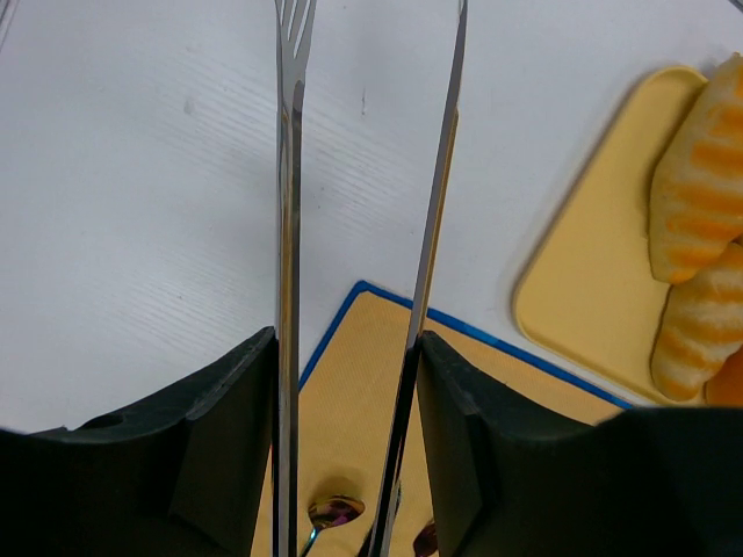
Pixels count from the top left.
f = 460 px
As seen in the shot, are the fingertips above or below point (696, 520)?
above
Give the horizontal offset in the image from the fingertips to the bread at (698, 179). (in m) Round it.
0.22 meters to the right
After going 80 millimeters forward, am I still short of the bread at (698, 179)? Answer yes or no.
yes
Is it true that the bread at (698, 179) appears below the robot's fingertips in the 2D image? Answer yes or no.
no
